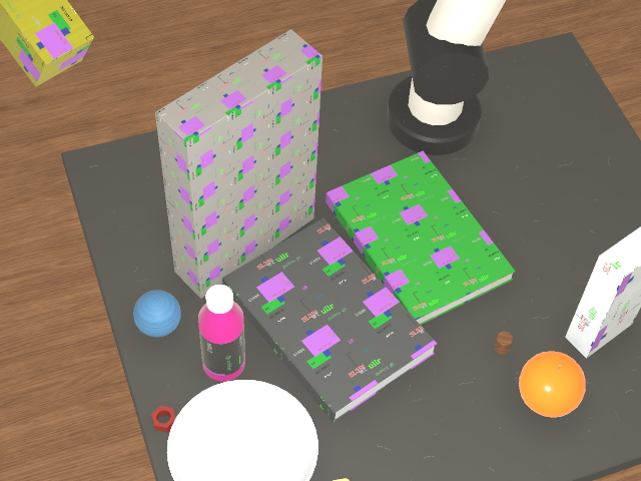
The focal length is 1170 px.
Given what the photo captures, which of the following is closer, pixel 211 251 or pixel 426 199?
pixel 211 251

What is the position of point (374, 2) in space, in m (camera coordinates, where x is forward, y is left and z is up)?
(2.904, -0.133, 0.591)

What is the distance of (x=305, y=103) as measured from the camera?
133.1 cm

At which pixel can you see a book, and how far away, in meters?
[419, 237], 1.507 meters

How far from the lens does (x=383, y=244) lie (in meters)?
1.50

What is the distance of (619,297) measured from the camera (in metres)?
1.33

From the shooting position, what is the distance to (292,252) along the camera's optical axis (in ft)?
4.86

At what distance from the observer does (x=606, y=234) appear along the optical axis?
5.071 ft

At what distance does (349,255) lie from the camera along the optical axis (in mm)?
1481

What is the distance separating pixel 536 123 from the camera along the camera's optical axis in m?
1.65

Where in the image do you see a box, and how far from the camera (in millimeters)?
[241,159], 1314 millimeters

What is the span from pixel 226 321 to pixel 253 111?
9.23 inches

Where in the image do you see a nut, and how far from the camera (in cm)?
[160,413], 136.9 cm

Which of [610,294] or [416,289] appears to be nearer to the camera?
[610,294]

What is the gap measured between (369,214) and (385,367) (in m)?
0.23

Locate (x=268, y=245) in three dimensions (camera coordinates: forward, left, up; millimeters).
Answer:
(1501, 66, -6)

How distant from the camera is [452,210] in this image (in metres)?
1.53

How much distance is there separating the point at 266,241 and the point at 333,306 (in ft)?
0.42

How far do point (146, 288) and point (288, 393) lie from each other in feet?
0.82

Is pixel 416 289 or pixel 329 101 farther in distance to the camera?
pixel 329 101
